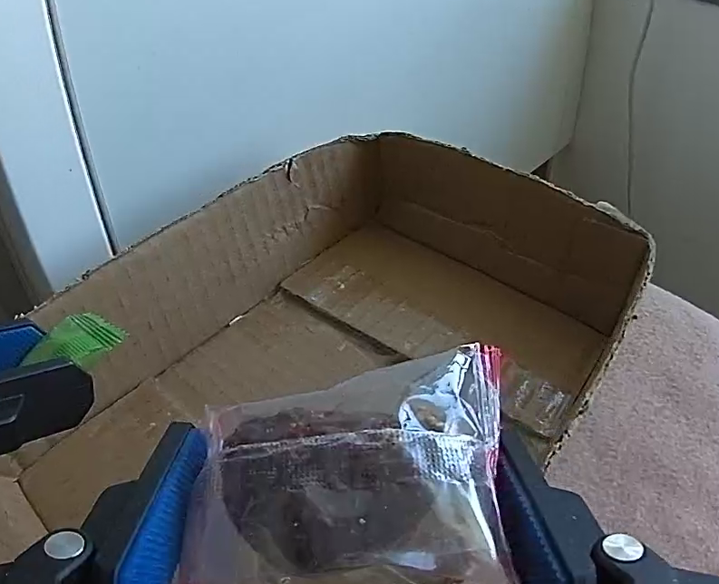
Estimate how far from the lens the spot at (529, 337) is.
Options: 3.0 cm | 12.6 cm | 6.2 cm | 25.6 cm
25.6 cm
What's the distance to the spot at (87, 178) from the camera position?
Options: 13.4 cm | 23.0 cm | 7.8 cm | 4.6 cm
23.0 cm
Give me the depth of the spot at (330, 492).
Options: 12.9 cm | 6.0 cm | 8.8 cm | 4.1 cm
8.8 cm
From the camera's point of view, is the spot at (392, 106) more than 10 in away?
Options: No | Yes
Yes
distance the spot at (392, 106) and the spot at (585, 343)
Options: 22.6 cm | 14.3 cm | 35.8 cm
22.6 cm
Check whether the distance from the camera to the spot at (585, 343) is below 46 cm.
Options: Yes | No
Yes
